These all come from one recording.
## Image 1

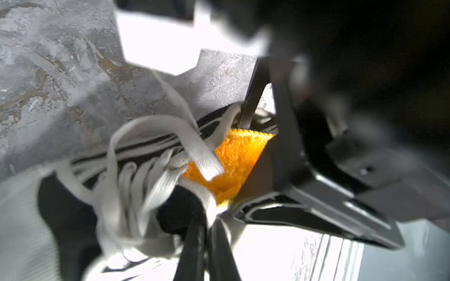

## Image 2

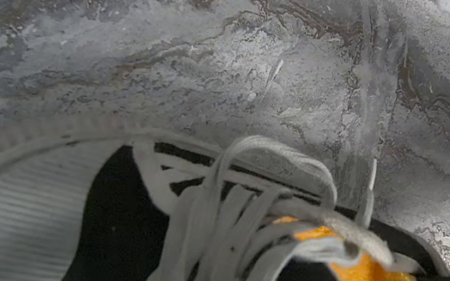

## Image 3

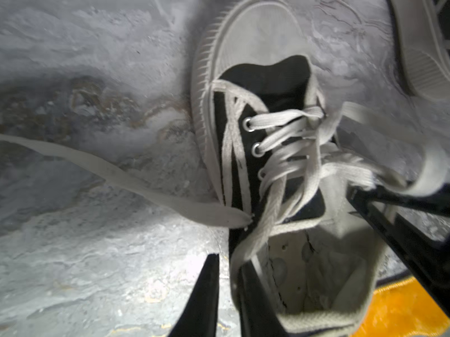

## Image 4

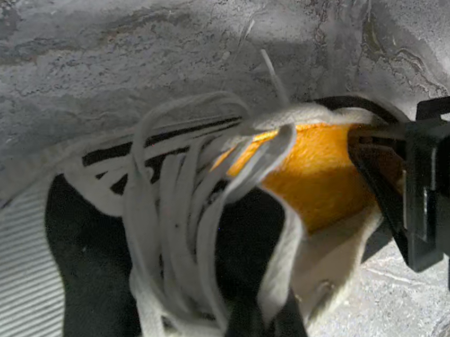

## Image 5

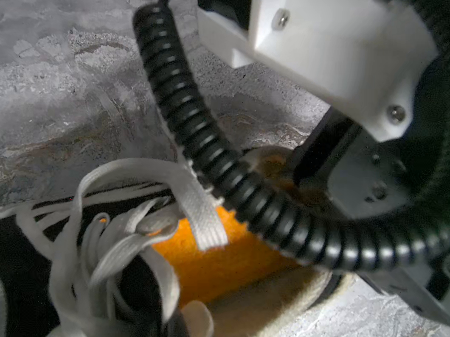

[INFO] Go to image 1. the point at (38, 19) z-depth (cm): 14
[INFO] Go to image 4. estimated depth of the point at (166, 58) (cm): 20
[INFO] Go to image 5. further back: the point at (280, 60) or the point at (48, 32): point at (48, 32)
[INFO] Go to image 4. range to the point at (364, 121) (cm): 18
